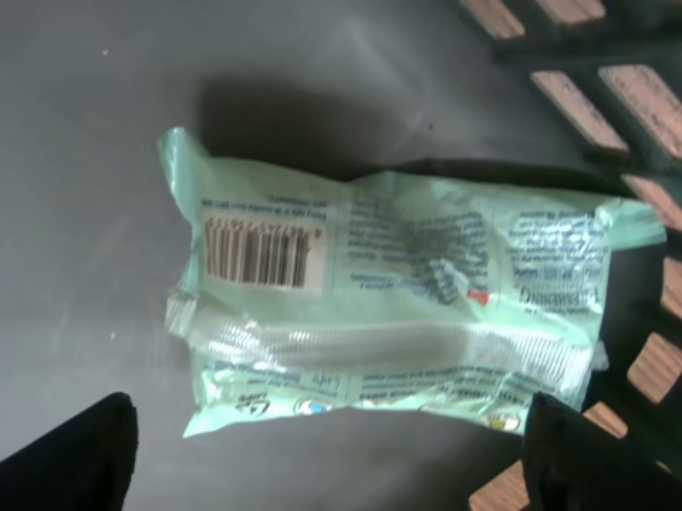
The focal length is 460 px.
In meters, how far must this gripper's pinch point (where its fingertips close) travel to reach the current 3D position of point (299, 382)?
0.019

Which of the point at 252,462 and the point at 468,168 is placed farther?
the point at 252,462

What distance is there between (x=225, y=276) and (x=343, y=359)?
0.034 meters

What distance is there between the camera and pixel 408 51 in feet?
0.380

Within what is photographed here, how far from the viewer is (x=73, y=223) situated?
0.432 feet

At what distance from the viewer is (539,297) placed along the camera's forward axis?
4.40 inches

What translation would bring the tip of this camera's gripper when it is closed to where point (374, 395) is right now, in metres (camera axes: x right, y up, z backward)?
(0.013, -0.001, -0.020)

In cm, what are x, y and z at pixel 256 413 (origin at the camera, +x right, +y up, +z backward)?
(-2.2, -4.1, -11.9)

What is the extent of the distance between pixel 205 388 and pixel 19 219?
2.98 inches

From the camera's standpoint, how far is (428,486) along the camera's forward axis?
0.171 metres

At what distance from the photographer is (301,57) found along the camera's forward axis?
0.117 m

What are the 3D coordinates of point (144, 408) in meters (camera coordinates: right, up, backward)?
(-0.070, -0.054, -0.160)

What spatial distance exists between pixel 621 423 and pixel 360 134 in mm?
112

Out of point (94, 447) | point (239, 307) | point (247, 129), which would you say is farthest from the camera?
point (247, 129)

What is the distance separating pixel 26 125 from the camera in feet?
0.393

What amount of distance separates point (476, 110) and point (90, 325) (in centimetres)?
13.4

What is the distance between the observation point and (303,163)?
0.128 meters

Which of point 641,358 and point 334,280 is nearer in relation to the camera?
point 334,280

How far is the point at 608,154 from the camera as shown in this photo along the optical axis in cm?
10.8

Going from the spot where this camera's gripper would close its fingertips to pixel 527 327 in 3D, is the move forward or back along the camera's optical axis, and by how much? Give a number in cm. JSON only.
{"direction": "forward", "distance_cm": 1.8}

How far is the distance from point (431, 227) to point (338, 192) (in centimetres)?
2.5

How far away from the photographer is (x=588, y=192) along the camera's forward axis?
129 millimetres

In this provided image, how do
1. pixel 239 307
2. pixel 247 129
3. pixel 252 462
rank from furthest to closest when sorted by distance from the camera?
pixel 252 462 > pixel 247 129 > pixel 239 307

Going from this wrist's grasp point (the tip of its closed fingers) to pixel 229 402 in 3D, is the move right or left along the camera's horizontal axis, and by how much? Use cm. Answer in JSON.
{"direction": "left", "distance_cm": 2.4}

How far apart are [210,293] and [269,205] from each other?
0.079 ft

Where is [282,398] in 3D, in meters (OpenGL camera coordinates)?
(-0.015, -0.036, -0.116)
